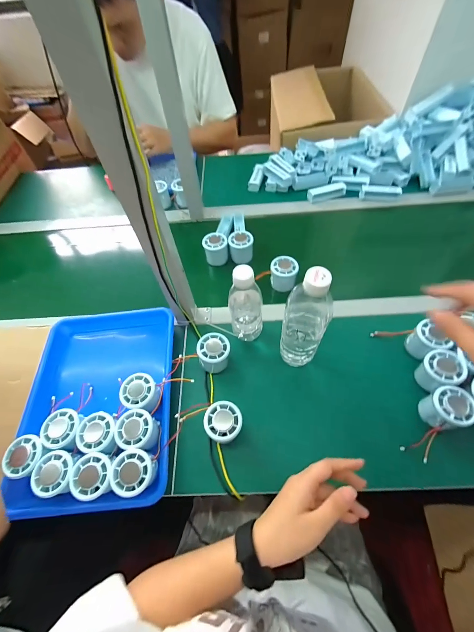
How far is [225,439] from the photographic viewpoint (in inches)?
15.43

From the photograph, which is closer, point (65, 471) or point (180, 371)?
point (65, 471)

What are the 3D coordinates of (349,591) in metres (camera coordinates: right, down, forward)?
(0.176, 0.431, 0.418)

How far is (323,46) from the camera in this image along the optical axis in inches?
74.14

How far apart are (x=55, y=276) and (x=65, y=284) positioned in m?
0.062

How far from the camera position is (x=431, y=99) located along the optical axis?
31.92 inches

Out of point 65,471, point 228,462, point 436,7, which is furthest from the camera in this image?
point 436,7

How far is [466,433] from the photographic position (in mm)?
430

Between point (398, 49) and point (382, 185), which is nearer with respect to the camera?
point (382, 185)

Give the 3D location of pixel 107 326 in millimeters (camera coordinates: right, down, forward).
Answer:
(-275, 21, 570)

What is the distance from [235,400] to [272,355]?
0.371ft

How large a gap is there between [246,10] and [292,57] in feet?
1.446

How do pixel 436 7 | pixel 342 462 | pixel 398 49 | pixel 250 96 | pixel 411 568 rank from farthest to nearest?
pixel 250 96, pixel 398 49, pixel 436 7, pixel 411 568, pixel 342 462

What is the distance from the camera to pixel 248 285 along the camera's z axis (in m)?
0.405

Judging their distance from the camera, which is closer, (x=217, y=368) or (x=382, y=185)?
(x=217, y=368)

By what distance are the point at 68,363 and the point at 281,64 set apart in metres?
2.656

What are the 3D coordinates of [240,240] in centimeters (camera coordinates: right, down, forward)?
(0.9, -17.2, 61.2)

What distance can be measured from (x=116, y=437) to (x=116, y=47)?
35.89 inches

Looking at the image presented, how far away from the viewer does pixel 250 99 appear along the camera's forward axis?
2228mm

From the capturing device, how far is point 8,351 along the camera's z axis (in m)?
0.539

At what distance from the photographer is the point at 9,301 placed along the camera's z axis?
111.8 cm

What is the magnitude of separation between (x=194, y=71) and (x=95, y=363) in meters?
0.902

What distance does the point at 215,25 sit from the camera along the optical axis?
1544 mm
